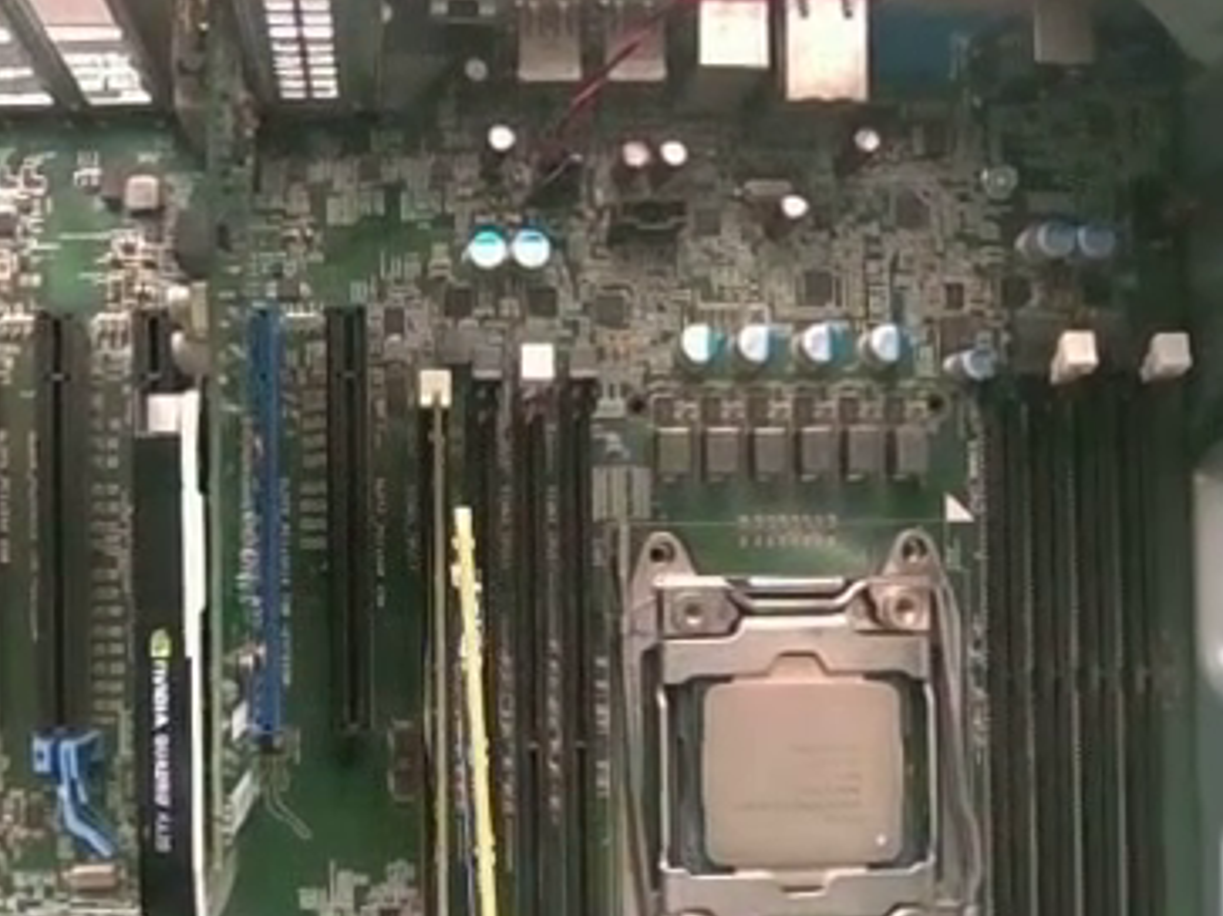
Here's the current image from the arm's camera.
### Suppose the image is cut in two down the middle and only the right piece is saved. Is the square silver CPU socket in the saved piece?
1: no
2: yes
2

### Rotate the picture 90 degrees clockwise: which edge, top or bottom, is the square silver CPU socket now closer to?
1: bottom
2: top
1

